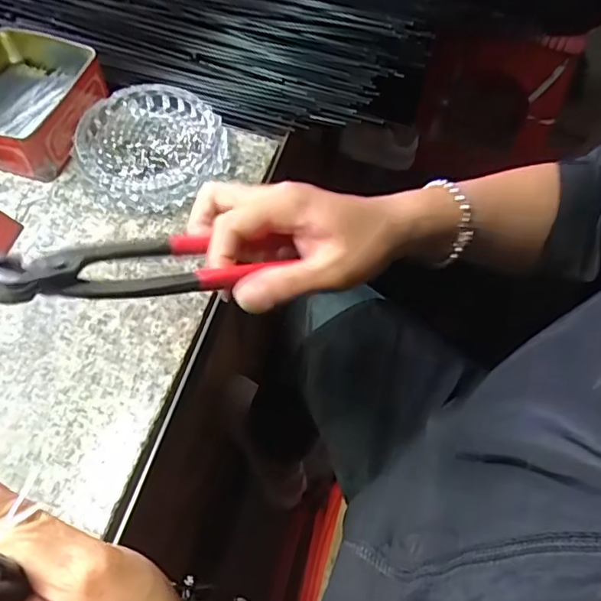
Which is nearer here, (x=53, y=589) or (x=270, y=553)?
(x=53, y=589)

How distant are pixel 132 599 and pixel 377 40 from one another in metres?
0.510

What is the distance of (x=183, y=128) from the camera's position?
1.580ft

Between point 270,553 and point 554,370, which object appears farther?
point 270,553

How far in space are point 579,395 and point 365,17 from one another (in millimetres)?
426

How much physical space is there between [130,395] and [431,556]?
0.224 metres

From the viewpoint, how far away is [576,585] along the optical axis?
213 millimetres

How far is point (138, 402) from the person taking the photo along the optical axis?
0.368 meters

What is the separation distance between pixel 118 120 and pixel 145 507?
92.0cm

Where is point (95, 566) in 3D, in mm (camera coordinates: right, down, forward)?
(-63, 82, 166)

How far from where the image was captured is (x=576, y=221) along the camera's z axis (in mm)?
355

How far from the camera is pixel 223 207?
322 mm

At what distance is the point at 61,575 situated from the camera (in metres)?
0.162

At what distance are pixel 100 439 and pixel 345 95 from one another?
375 mm

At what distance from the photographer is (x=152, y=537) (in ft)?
3.810

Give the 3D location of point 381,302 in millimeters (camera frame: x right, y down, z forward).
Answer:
(85, 2, 568)

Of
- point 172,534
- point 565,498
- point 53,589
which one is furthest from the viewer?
point 172,534

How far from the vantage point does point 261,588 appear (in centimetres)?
118.7

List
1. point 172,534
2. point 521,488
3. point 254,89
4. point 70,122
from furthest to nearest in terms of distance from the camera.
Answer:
point 172,534 → point 254,89 → point 70,122 → point 521,488

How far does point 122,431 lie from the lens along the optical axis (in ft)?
1.176

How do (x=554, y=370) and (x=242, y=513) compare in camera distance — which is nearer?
(x=554, y=370)

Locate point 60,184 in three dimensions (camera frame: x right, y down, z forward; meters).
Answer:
(-0.204, -0.098, 0.460)

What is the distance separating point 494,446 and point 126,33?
49.9 centimetres
